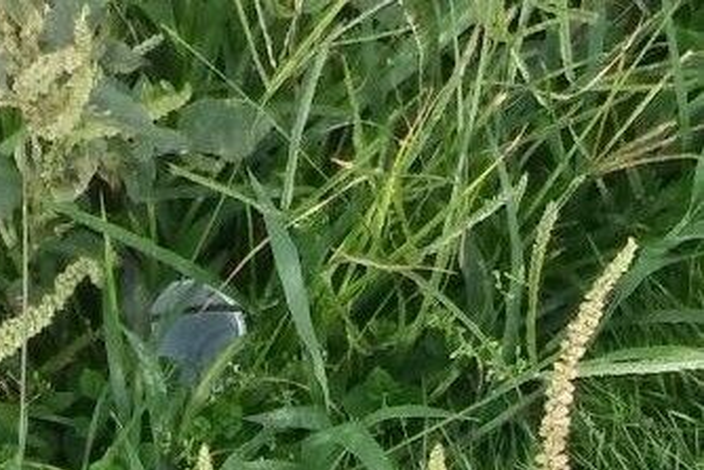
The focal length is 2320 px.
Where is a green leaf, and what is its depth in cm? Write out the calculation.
Pixel: (294, 285)
Edge pixels: (258, 180), (327, 405)
Span in pixels = √((327 − 258)² + (405 − 180)²) = 235 px
Real span ≈ 9.8 cm
Distance = focal length × real span / span in pixels = 2320 × 9.8 / 235 = 96.7 cm
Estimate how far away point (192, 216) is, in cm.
101.5
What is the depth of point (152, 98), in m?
0.969
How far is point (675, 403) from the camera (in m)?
0.993
